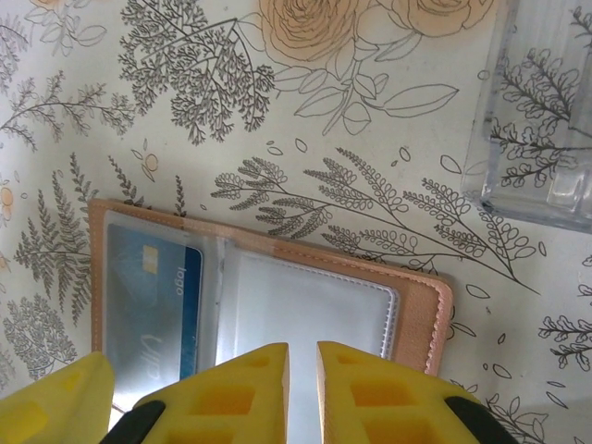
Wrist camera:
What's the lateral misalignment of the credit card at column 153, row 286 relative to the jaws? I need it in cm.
Seen from the wrist camera, the credit card at column 153, row 286 is offset from the fingertips by 6.4 cm left.
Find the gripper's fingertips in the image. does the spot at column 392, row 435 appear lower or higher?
In the image, the spot at column 392, row 435 appears lower than the gripper's fingertips.
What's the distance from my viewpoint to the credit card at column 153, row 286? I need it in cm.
Looking through the camera, the credit card at column 153, row 286 is about 15.5 cm away.
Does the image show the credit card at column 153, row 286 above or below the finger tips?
In the image, the credit card at column 153, row 286 is above the finger tips.
